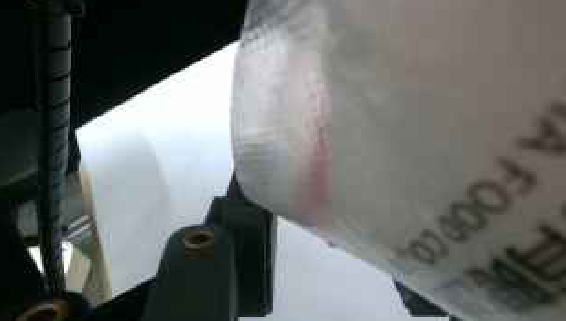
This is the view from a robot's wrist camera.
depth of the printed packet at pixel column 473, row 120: 43 mm
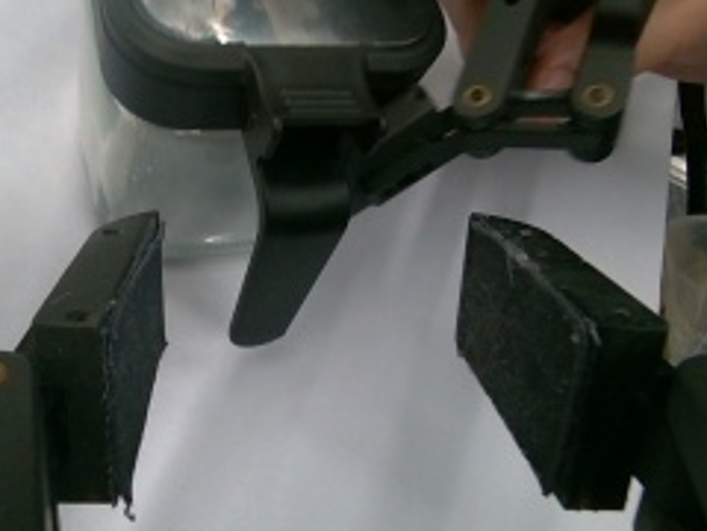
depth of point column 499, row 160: 260 mm
